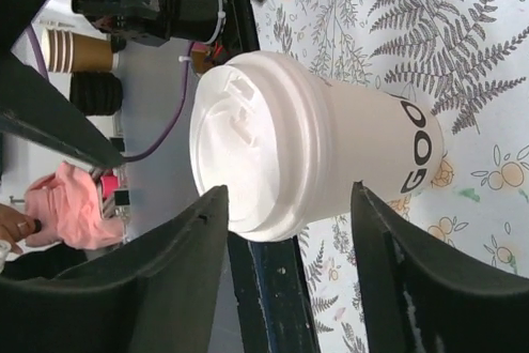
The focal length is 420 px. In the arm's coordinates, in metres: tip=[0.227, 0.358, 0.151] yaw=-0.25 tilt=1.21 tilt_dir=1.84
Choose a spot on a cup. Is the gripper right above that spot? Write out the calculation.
Cup: at (284, 136)
Where the gripper would land: (485, 188)
Error right in the picture ≈ -0.016 m
Error up in the picture ≈ 0.023 m
Picture right, in the arm's axes = (cos(yaw), sin(yaw)) = (cos(-0.25), sin(-0.25)) = (0.969, -0.247)
Picture up, in the arm's axes = (-sin(yaw), cos(yaw)) = (0.247, 0.969)
Move = error right * picture right + error up * picture up = -0.016 * (0.969, -0.247) + 0.023 * (0.247, 0.969) = (-0.010, 0.026) m
Target = tip + move = (0.227, 0.358) + (-0.010, 0.026) = (0.217, 0.384) m
Length of the move = sqrt((-0.010)^2 + 0.026^2) = 0.028 m
Lined up (within 0.02 m)? 0.028 >= 0.02, so no
